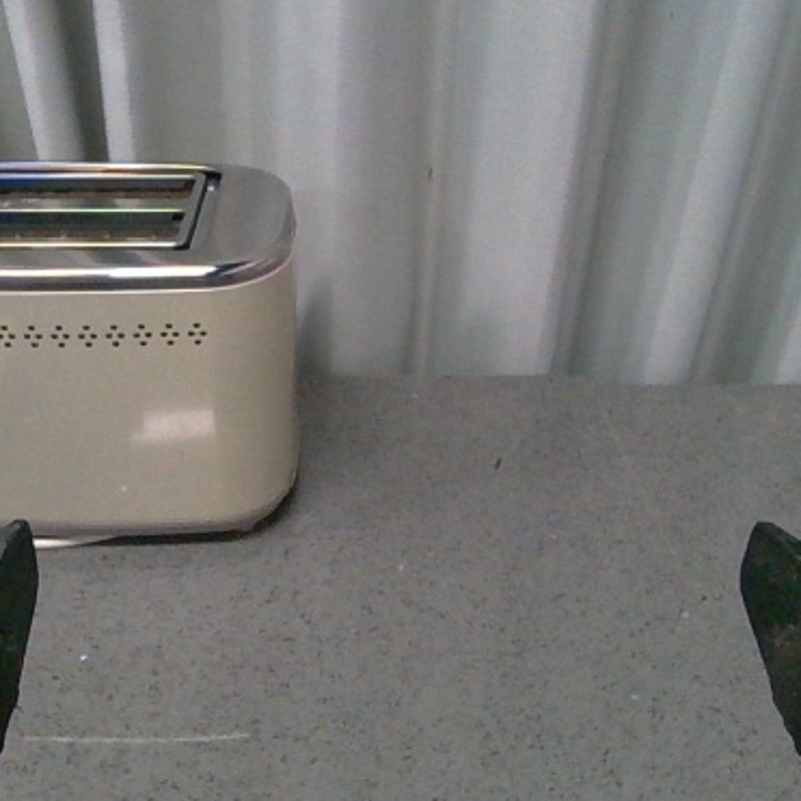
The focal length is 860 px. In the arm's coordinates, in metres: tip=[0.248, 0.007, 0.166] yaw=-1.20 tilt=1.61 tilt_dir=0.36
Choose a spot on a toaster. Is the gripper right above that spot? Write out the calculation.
Toaster: at (63, 335)
Where the gripper would land: below the image
Gap right in the image ≈ -0.127 m
Gap up in the image ≈ 0.297 m
Image right, in the arm's axes = (cos(yaw), sin(yaw)) = (cos(-1.20), sin(-1.20)) = (0.362, -0.932)
Image up, in the arm's axes = (-sin(yaw), cos(yaw)) = (0.932, 0.362)
Move = gap right × image right + gap up × image up = -0.127 × (0.362, -0.932) + 0.297 × (0.932, 0.362) = (0.231, 0.226) m
New position = tip + move = (0.248, 0.007) + (0.231, 0.226) = (0.479, 0.233) m
Length of the move = √(0.231² + 0.226²) = 0.323 m
Lined up (within 0.02 m)? 0.323 ≥ 0.02, so no
